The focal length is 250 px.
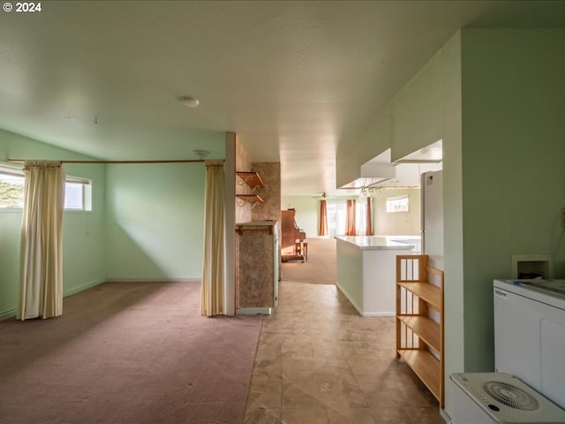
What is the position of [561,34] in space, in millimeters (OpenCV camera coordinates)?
(1520, -971, 1389)

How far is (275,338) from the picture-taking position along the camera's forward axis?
264 cm

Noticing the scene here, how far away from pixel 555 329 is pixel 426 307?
47.5 inches

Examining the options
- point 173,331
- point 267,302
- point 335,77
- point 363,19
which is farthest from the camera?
point 267,302

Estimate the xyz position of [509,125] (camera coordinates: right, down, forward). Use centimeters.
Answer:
(124, -47, 139)

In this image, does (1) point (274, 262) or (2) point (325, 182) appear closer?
(1) point (274, 262)

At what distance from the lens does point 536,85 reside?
139 cm

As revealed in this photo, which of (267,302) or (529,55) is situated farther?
(267,302)

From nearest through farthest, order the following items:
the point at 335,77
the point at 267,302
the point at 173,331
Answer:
the point at 335,77 → the point at 173,331 → the point at 267,302

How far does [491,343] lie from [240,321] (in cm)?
244

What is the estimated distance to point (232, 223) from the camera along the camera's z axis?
10.5 feet

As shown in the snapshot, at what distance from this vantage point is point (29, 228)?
3096 millimetres

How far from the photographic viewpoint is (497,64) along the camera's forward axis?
1.39 meters

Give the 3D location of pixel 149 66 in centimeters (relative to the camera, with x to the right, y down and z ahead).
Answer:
(-89, -97, 171)

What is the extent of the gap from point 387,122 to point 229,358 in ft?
8.41

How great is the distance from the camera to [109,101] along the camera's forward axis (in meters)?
2.22

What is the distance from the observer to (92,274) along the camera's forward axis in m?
4.57

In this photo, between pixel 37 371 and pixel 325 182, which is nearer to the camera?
pixel 37 371

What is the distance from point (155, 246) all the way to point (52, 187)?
1.95 meters

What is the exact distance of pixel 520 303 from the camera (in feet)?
3.80

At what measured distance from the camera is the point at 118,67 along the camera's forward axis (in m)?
1.71

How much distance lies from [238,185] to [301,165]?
175 centimetres

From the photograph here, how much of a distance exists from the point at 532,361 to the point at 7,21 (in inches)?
117
